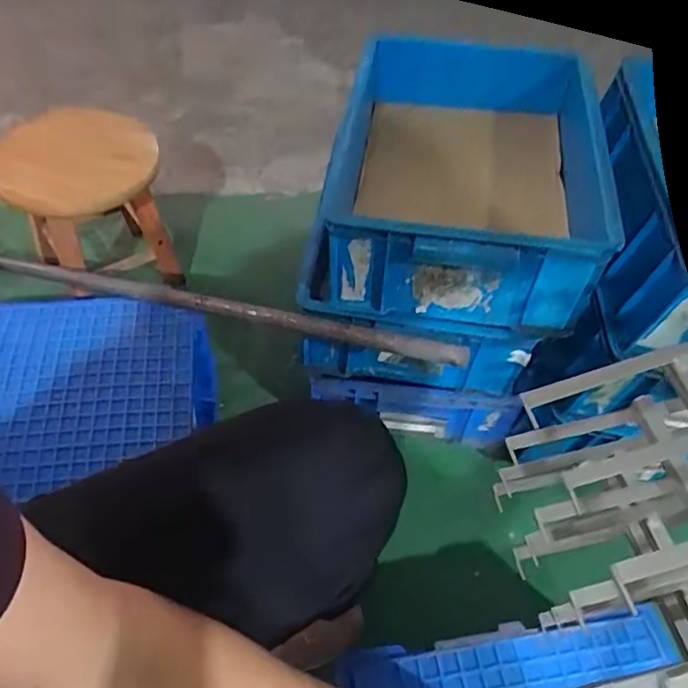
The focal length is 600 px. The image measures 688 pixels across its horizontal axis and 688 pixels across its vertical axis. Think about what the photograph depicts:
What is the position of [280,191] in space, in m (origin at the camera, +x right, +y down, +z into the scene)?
(-0.141, -0.340, 1.342)

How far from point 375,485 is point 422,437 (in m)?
0.608

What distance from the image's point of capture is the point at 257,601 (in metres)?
0.375

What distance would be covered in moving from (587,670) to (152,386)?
610 millimetres

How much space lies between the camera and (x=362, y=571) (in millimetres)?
406

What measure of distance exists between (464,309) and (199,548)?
1.459 feet

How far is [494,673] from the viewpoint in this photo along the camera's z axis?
60.8cm

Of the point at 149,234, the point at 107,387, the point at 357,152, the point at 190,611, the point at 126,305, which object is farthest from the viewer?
the point at 149,234

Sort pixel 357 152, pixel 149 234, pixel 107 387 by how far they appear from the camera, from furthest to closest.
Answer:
pixel 149 234 > pixel 107 387 > pixel 357 152

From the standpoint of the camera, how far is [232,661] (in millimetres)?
353

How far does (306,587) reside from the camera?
1.237 ft

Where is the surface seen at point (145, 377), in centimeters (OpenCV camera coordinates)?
(-27.1, 4.5, 82.0)

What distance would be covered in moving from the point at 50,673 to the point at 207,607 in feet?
0.350

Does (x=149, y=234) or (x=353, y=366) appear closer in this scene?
(x=353, y=366)

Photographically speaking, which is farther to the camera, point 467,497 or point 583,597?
point 467,497

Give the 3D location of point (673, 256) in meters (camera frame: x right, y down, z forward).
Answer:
(0.326, -0.087, 0.593)

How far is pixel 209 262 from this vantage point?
128.5 centimetres

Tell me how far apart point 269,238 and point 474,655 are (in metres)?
0.897

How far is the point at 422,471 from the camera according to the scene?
0.908 meters

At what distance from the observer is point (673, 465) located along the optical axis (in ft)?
1.032

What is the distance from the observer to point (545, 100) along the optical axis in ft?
2.887

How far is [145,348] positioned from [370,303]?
0.354 metres

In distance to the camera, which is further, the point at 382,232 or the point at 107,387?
the point at 107,387
